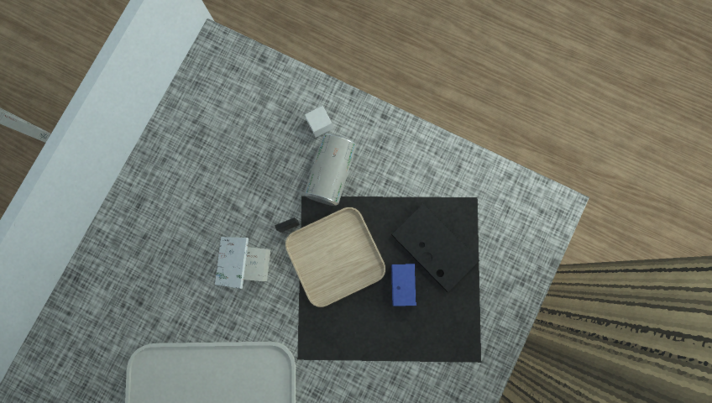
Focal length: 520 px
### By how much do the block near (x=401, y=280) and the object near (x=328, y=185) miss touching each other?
15 cm

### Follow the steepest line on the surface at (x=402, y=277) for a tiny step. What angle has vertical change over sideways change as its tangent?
0 degrees

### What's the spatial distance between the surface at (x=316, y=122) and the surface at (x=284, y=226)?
21 cm

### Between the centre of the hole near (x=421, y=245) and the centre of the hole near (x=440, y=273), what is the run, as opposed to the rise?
6 cm

